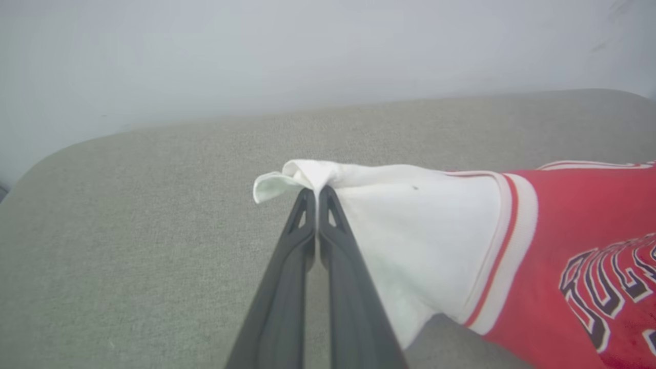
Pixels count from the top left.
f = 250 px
(1) please estimate depth for pixel (239, 102)
(Unit: millimeters)
Solution: 506 millimetres
(2) i need the depth for pixel (494, 68)
(Unit: millimeters)
Solution: 563 millimetres
(3) I want to know how far pixel (535, 99) is from the camera. (Unit: millimeters)
Solution: 401 millimetres
(4) what is distance between pixel (334, 39) and pixel (59, 216)
(Unit: millimeters)
Solution: 459 millimetres
(5) What depth would a depth sensor at the camera report for pixel (206, 308)? (Unit: millimeters)
Solution: 193 millimetres
(6) What depth does the camera see pixel (461, 54) at? (Unit: millimeters)
Solution: 518 millimetres
(7) closer one? pixel (334, 39) / pixel (59, 216)
Solution: pixel (59, 216)
